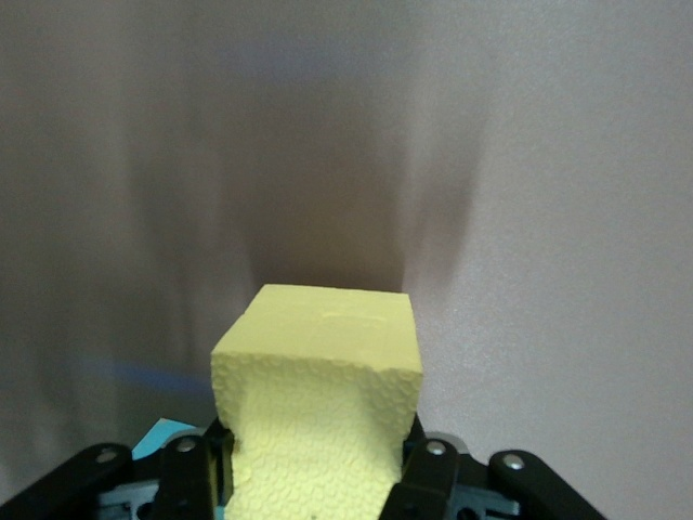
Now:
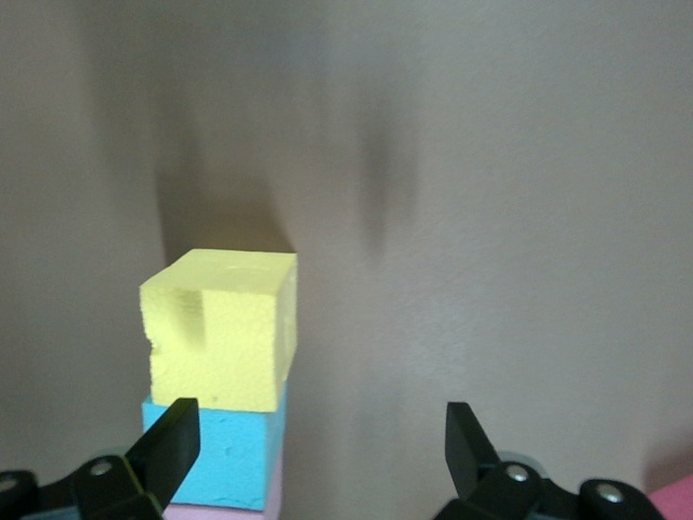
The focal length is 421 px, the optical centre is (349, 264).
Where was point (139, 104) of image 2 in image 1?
[113, 158]
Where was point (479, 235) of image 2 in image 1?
[502, 349]
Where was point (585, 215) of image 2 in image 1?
[639, 341]
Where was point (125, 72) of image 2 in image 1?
[99, 120]
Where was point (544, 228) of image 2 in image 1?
[584, 350]
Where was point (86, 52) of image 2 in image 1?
[56, 94]
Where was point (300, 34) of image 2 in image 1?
[306, 94]
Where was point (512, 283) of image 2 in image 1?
[537, 407]
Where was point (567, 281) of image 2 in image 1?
[606, 414]
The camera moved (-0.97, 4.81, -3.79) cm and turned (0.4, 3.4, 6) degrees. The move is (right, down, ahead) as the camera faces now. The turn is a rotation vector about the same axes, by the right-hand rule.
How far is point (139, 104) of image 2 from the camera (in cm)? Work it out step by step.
In image 1: (113, 158)
Lens distortion: small
Corrected for the turn = (113, 158) rotated by (-0.4, -3.4, -6) degrees = (69, 185)
Disparity in y = 185 - 104 = 81 px
Pixels from centre = 185 - 264 = -79 px
Depth = (focal length * move down - pixels from centre * move ahead) / disparity = (421 * 4.81 - (-79) * (-3.79)) / 81 = (2025.01 - 299.41) / 81 = 1725.6 / 81 = 21.3 cm
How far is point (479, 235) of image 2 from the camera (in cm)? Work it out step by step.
In image 1: (502, 349)
Lens distortion: small
Corrected for the turn = (502, 349) rotated by (-0.4, -3.4, -6) degrees = (482, 335)
Disparity in y = 335 - 235 = 100 px
Pixels from centre = 335 - 264 = 71 px
Depth = (focal length * move down - pixels from centre * move ahead) / disparity = (421 * 4.81 - 71 * (-3.79)) / 100 = (2025.01 - (-269.09)) / 100 = 2294.1 / 100 = 22.9 cm
